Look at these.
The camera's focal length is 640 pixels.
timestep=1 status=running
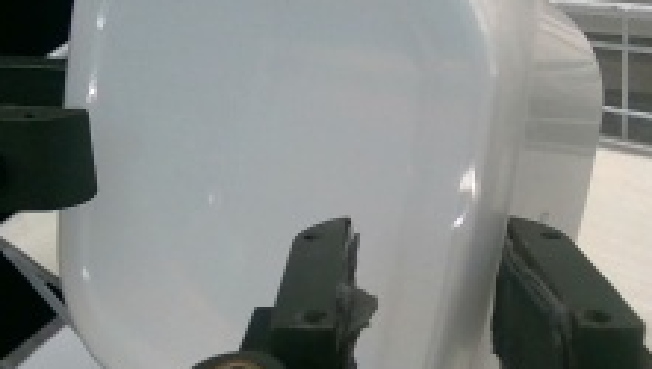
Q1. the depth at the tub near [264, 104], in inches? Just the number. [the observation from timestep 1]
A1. 6

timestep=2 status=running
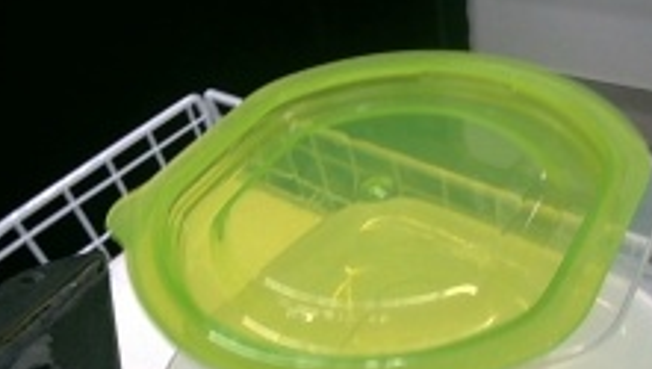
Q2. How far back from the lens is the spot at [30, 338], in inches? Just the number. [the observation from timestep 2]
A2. 3

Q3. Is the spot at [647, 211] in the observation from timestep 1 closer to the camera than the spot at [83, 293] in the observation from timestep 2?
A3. no

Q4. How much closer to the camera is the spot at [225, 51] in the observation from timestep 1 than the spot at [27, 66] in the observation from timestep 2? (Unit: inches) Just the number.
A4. 37

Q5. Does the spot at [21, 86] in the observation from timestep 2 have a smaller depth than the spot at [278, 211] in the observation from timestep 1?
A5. no

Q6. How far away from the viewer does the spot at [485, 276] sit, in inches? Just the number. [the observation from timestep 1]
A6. 4

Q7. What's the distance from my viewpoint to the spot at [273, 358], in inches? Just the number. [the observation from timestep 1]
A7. 3

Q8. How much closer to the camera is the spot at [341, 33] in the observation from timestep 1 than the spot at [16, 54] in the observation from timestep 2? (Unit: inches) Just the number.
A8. 38

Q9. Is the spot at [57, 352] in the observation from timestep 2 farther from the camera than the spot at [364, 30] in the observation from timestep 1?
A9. no

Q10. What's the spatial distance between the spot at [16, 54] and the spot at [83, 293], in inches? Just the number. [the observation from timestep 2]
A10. 44

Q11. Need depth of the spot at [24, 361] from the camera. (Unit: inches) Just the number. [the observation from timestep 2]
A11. 3

